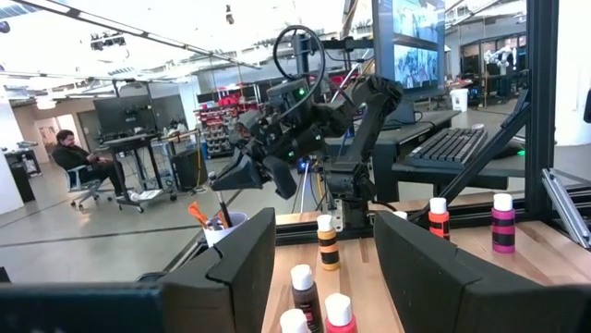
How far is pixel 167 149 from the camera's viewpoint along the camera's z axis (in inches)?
173.15

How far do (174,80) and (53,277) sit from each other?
3525 mm

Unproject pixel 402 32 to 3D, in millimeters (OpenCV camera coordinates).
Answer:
(329, -431, 941)

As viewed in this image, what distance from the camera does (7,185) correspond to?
445.6cm

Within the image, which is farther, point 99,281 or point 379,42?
point 99,281

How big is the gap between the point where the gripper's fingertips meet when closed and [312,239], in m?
0.57

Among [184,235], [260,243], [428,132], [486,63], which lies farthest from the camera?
[486,63]

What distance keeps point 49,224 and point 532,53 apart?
5.08 meters

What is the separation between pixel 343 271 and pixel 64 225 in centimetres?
447.4

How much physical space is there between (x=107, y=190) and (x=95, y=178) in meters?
0.30

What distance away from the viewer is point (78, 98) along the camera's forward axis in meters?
4.86

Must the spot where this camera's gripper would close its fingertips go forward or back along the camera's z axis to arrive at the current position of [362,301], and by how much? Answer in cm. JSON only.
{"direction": "forward", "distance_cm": 34.5}

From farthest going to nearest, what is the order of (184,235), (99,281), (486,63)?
(486,63), (184,235), (99,281)

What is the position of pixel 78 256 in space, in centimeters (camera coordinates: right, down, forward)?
(-206.3, 82.2, 278.6)

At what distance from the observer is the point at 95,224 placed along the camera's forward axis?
3.63 metres

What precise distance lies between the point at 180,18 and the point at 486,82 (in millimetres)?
4829

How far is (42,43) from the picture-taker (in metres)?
4.49

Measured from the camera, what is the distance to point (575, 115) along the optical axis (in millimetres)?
3218

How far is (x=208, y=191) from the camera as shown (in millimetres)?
4302

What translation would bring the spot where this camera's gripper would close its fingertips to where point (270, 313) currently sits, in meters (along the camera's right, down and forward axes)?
(-0.054, 0.204, 0.353)

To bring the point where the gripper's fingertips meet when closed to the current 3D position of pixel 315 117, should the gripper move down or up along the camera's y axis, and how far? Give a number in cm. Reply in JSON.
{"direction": "up", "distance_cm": 10.8}

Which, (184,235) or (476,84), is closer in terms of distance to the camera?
(184,235)

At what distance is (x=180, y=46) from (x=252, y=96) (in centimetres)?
135.7

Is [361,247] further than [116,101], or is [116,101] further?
[116,101]

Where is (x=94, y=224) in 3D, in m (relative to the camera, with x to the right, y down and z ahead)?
(-2.495, 0.674, 3.634)

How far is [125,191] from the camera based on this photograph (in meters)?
3.99

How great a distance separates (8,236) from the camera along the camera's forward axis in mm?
3662
